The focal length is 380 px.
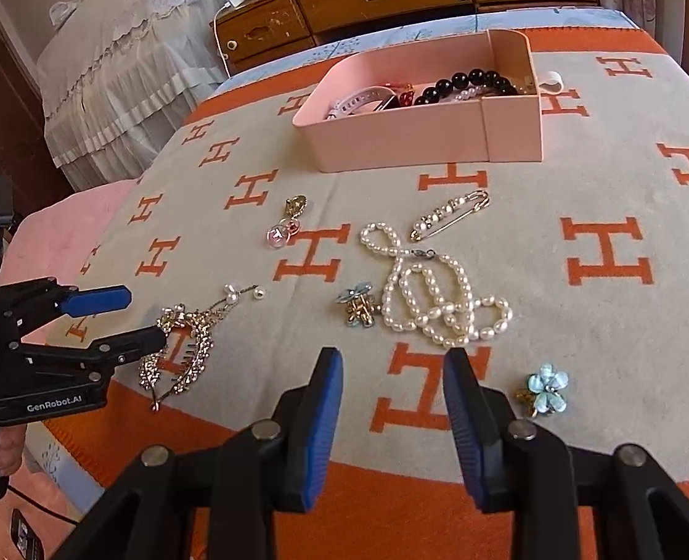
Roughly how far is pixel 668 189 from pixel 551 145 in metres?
0.087

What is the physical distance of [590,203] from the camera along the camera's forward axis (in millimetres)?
180

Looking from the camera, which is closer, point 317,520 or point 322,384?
point 322,384

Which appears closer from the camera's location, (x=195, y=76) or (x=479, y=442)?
(x=479, y=442)

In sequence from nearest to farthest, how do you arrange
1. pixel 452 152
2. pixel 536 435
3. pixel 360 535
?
pixel 536 435 → pixel 360 535 → pixel 452 152

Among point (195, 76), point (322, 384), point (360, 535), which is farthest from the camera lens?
point (195, 76)

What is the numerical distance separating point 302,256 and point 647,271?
20.3 cm

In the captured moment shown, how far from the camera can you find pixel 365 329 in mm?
194

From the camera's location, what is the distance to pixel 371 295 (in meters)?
0.205

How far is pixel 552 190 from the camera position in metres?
0.196

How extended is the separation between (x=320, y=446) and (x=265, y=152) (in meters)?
0.322

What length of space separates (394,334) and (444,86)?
8.78 inches

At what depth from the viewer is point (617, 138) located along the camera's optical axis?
0.644 feet

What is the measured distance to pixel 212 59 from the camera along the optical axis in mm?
1173

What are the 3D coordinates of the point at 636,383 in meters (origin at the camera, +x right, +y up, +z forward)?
(0.122, -0.047, 0.121)

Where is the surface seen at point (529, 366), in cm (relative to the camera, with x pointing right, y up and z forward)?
(8.0, -3.9, 14.9)

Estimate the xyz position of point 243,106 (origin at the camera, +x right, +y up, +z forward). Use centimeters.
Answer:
(-14.5, 23.4, 46.7)

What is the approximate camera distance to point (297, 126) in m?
0.257

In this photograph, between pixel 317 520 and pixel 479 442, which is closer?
pixel 479 442

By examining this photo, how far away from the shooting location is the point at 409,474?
5.64 inches

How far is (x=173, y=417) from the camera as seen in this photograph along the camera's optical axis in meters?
0.209

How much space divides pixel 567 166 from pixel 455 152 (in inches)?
2.97

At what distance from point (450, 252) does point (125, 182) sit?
989mm
